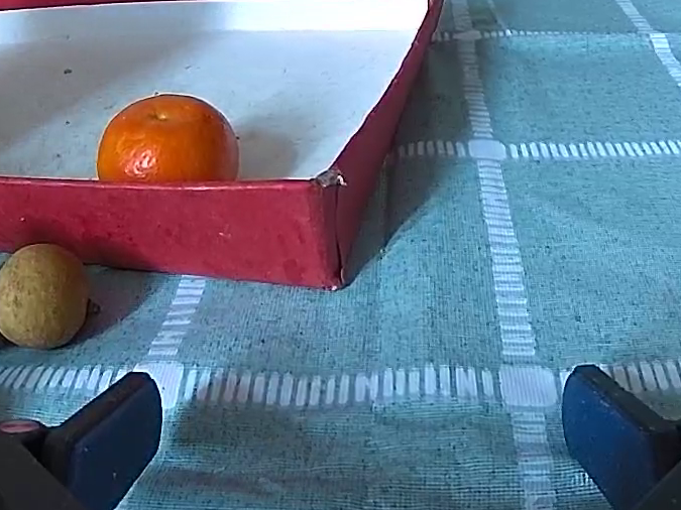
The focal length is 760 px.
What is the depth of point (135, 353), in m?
0.185
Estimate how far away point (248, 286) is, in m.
0.208
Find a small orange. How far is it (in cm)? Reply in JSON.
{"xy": [159, 139], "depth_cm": 21.6}
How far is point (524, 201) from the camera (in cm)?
23.2
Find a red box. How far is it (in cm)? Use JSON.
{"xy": [311, 52], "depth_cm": 33.3}
